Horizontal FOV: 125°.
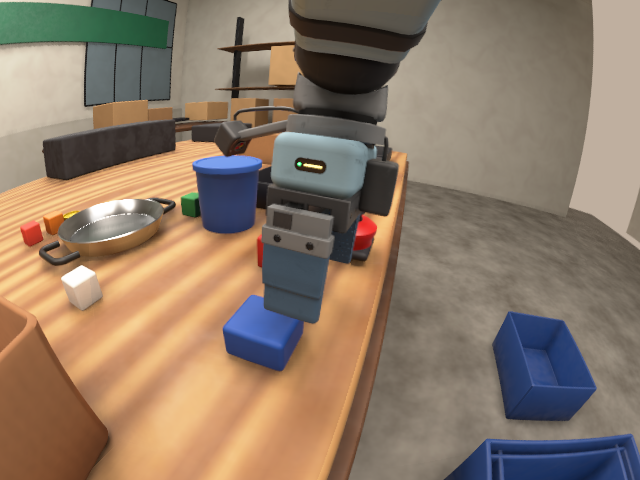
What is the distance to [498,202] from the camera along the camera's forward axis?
13.329ft

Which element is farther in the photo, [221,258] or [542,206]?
[542,206]

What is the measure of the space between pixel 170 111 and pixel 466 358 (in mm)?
4041

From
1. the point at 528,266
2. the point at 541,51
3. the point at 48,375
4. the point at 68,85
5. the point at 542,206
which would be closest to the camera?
the point at 48,375

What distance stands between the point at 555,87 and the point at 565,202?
1.964 metres

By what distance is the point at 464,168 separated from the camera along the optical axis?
426.7 cm

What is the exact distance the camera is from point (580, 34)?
260.6 centimetres

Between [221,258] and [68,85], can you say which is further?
[68,85]

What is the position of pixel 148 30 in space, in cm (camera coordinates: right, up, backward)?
(-310.0, 378.7, -372.6)

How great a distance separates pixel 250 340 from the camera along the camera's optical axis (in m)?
0.196

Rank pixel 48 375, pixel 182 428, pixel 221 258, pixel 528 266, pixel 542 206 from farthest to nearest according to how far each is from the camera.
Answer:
pixel 542 206
pixel 528 266
pixel 221 258
pixel 182 428
pixel 48 375

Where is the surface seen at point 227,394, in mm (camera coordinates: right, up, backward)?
(-64, -108, -179)

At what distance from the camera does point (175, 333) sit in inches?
8.86

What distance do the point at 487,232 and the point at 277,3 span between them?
195.89 inches

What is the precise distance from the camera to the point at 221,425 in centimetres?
15.5

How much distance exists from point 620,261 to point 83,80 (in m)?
8.036

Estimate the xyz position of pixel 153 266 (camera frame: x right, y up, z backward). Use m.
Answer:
(-0.201, -0.032, -0.316)

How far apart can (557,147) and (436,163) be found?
2.207 m

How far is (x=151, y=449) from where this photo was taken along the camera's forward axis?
12.7cm

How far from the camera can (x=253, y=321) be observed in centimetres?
21.0

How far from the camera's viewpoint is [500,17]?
10.057 ft

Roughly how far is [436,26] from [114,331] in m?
5.139

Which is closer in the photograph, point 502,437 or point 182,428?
point 182,428
